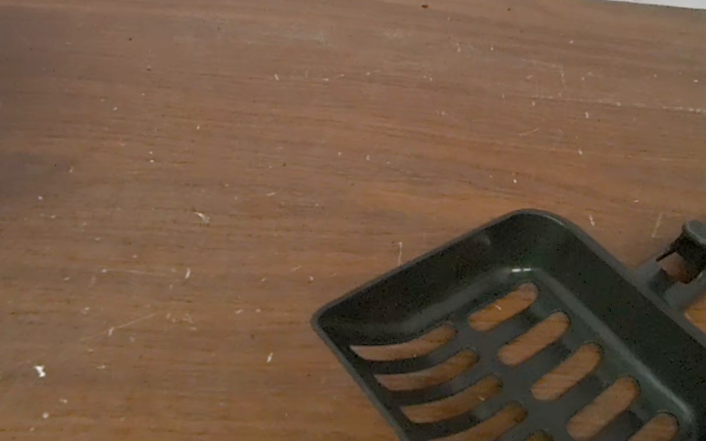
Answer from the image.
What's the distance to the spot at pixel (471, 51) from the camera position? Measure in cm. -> 35.9 cm
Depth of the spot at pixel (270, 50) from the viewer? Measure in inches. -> 13.5 in
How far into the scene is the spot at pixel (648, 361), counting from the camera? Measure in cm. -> 20.9 cm
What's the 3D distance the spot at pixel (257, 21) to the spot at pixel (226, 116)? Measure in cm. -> 9.0 cm
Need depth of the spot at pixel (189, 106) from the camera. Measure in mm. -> 302 mm
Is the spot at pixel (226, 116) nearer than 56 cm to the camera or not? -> yes
